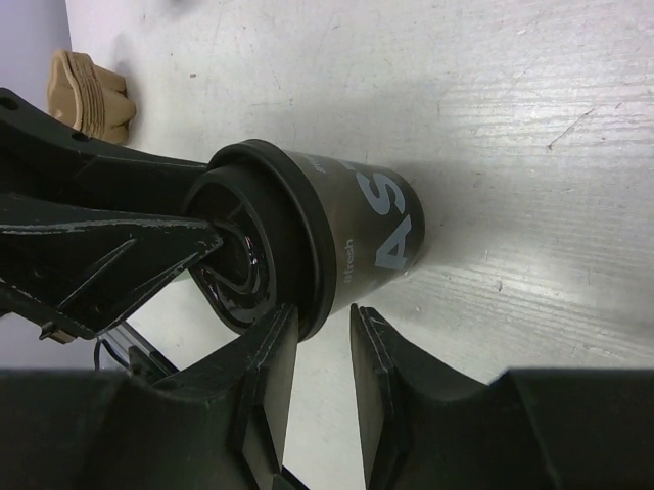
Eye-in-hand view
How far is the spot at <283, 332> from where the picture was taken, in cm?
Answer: 12 centimeters
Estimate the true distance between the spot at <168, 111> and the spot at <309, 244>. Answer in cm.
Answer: 35 centimeters
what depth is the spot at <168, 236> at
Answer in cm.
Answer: 17 centimeters
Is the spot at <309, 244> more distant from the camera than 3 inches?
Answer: yep
